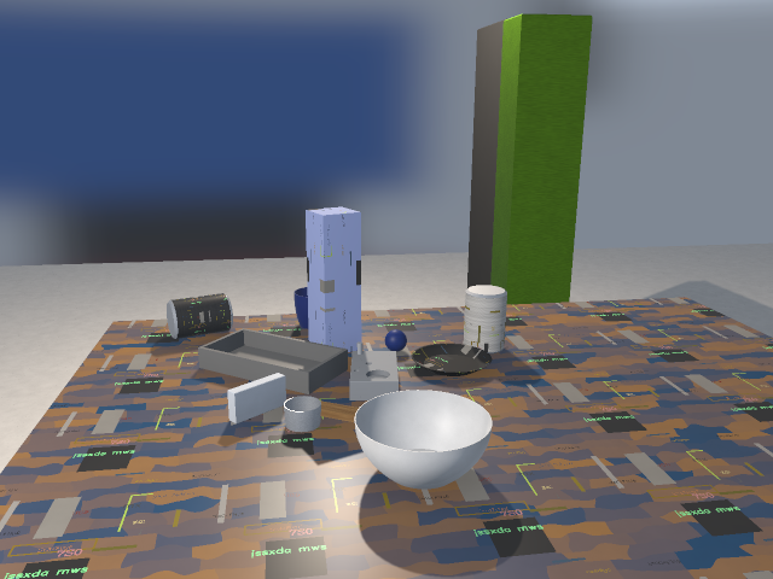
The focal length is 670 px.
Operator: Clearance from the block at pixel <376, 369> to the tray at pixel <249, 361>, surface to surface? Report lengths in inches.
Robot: 0.3
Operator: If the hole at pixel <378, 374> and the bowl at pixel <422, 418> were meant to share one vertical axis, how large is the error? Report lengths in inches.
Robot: 9.0
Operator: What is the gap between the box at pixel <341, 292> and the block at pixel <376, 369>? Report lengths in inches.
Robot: 2.7
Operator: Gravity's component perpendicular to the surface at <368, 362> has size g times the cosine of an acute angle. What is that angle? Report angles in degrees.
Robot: 0
